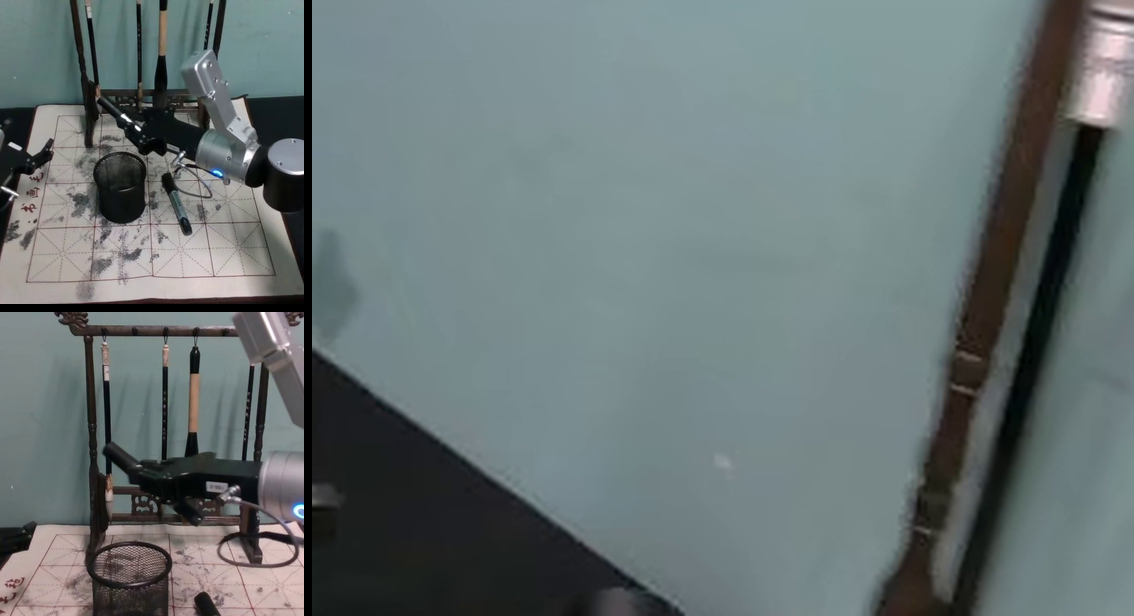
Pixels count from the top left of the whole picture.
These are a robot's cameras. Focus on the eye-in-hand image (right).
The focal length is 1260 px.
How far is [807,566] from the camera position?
19.56 inches

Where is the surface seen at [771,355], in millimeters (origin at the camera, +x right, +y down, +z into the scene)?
(18, 19, 496)

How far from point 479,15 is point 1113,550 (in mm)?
362

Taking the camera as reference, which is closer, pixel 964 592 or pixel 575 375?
pixel 964 592

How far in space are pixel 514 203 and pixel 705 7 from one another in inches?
5.72

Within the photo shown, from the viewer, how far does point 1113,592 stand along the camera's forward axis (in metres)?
0.41

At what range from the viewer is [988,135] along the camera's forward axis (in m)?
0.42

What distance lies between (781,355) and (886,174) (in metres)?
0.08

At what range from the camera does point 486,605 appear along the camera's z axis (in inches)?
20.63

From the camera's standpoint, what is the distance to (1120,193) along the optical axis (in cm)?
39.4

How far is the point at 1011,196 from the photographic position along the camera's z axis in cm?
28.1

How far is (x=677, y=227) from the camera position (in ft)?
1.71

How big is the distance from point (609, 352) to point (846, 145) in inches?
6.13

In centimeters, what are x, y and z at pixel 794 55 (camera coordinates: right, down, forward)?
(2.4, -8.8, 47.0)

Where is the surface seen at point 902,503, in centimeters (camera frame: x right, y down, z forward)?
(6.5, 7.1, 46.1)

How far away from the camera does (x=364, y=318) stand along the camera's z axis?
694mm

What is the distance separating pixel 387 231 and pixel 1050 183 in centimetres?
46.0

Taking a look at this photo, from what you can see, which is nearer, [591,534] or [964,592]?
[964,592]

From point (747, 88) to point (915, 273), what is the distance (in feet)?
0.32

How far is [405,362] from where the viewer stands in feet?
2.21
